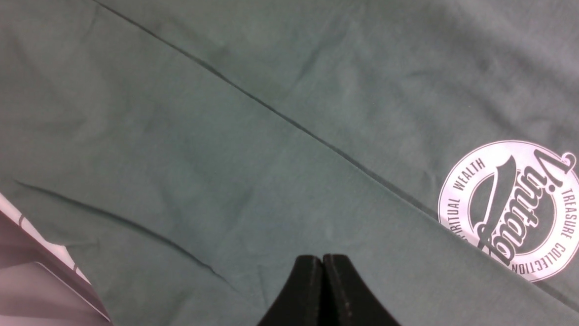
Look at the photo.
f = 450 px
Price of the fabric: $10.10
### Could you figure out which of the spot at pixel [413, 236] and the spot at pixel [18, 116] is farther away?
It's the spot at pixel [18, 116].

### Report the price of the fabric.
$10.10

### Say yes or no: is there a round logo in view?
Yes, there is.

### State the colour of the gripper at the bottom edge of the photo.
The gripper is black.

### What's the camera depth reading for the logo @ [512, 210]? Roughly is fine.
About 25 centimeters from the camera.

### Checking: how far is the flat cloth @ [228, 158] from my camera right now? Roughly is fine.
It's 27 centimeters away.

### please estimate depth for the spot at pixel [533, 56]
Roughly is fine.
The spot at pixel [533, 56] sits about 25 centimeters away.

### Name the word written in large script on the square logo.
The logo is round; it reads "Vintage".

